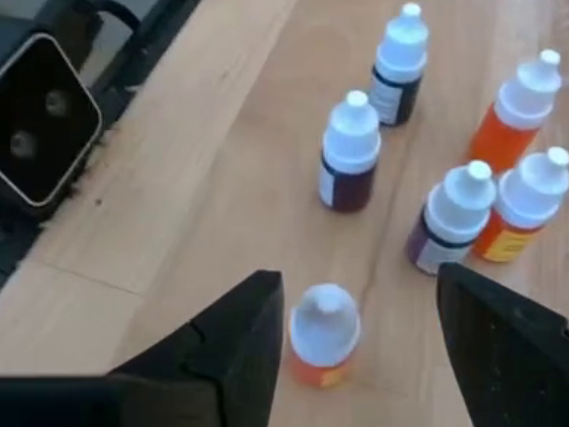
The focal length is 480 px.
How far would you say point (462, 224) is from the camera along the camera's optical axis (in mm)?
127

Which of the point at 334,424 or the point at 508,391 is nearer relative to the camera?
the point at 508,391

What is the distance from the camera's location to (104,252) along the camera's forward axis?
0.535 ft

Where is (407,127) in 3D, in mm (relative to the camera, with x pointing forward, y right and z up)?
(185, 49, 34)

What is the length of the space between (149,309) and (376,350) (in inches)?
2.82

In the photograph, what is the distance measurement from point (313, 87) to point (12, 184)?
0.12 m

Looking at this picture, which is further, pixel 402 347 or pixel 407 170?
pixel 407 170

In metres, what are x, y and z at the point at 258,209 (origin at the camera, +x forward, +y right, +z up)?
(0.169, -0.009, 0.001)

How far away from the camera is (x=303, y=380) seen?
13.9 centimetres

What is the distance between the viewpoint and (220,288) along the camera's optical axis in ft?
0.51

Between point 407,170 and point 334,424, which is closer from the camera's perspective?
point 334,424

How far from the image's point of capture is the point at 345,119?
0.443ft

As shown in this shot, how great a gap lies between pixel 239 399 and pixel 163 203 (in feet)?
0.37

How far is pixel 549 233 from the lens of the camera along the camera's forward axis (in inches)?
6.33

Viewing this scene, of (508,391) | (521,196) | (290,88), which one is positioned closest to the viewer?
(508,391)

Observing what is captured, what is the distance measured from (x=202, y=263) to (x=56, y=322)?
0.05 m

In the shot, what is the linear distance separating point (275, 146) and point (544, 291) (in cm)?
10.7

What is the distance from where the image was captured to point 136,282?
0.515ft

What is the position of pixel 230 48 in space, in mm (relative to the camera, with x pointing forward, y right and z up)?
(209, -24, 73)

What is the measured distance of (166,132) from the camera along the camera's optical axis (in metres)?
0.19

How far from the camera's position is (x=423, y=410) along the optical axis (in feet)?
0.44

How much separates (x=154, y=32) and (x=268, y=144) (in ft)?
0.27

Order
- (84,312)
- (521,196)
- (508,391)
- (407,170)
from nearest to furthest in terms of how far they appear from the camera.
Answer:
(508,391) < (521,196) < (84,312) < (407,170)
